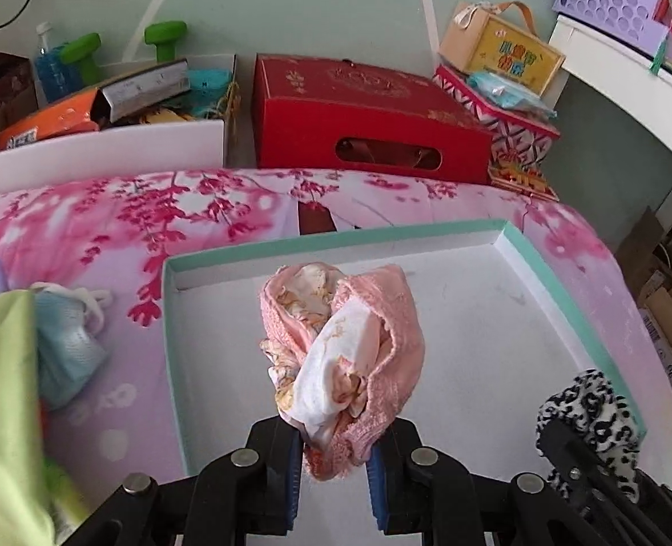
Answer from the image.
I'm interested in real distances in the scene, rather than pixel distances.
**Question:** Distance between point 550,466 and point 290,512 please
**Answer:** 207 mm.

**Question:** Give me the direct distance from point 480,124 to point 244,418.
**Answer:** 508 mm.

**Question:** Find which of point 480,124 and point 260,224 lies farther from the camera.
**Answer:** Point 480,124.

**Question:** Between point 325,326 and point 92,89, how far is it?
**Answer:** 357 mm.

